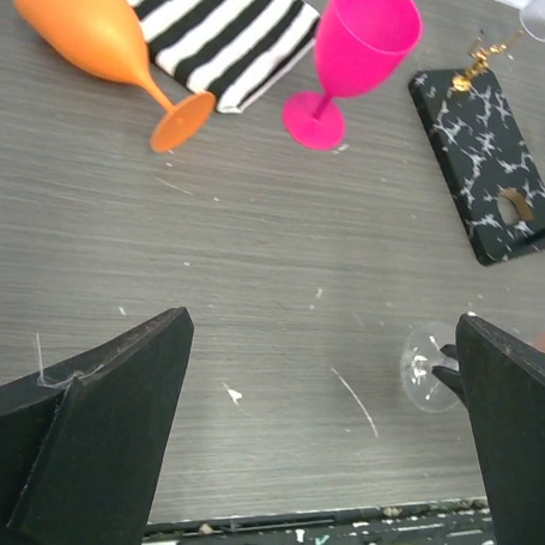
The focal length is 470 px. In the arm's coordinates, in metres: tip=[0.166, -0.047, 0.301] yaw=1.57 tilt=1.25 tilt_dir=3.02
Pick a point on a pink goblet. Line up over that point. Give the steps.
Pink goblet: pixel (370, 28)
Spot straight below the gripper: (207, 391)
Error right in the picture ~ 0.101 m
Error up in the picture ~ 0.320 m
Picture right, in the arm's axes = (cos(yaw), sin(yaw)) = (cos(1.57), sin(1.57)) = (0.001, 1.000)
Picture up, in the arm's axes = (-sin(yaw), cos(yaw)) = (-1.000, 0.001)
Move = error right * picture right + error up * picture up = 0.101 * (0.001, 1.000) + 0.320 * (-1.000, 0.001) = (-0.320, 0.101) m
New position = tip + move = (0.166, -0.047) + (-0.320, 0.101) = (-0.154, 0.054) m
Length of the move = sqrt((-0.320)**2 + 0.101**2) = 0.336 m
Lined up to begin with (within 0.02 m)? 0.336 >= 0.02, so no
